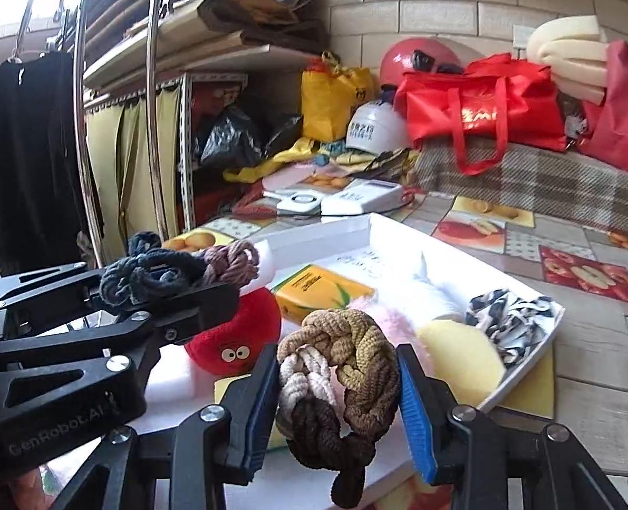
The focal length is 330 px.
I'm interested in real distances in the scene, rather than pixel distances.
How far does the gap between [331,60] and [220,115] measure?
0.425 meters

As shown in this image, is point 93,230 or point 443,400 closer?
point 443,400

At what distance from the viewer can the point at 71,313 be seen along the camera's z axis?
0.120 meters

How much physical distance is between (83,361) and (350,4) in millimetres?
1331

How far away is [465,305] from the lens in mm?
271

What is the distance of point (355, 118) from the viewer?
0.908 m

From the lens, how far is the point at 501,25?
721mm

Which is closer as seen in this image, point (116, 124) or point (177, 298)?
point (177, 298)

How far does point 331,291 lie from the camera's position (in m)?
0.252

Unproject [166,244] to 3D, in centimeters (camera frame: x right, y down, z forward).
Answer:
(-20.2, -1.5, 41.3)

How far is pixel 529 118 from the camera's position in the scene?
544mm

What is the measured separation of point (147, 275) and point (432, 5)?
3.945ft

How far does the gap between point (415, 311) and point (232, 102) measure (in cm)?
113.4

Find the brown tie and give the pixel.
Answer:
(335,375)

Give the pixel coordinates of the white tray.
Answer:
[514,279]

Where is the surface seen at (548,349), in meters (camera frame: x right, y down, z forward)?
(0.196, 0.078, 0.214)

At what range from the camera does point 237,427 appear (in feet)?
0.246

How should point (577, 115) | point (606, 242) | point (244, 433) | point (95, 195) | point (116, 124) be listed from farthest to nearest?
1. point (116, 124)
2. point (95, 195)
3. point (577, 115)
4. point (606, 242)
5. point (244, 433)

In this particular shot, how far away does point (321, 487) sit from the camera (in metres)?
0.135
